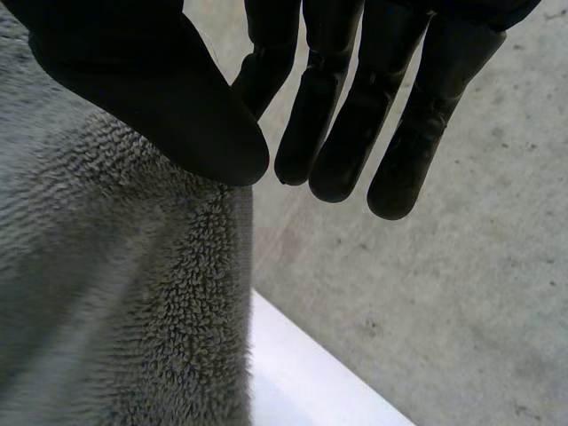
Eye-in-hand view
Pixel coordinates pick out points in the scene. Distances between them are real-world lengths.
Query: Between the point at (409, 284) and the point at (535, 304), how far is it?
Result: 6.0 inches.
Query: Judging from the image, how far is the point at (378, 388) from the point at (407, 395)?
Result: 1.6 inches.
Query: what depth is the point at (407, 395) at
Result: 19.5 inches.
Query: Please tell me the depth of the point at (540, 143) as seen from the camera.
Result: 17.9 inches.
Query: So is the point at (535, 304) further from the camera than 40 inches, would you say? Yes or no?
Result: No.
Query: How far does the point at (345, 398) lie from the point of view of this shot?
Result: 17.7 inches.
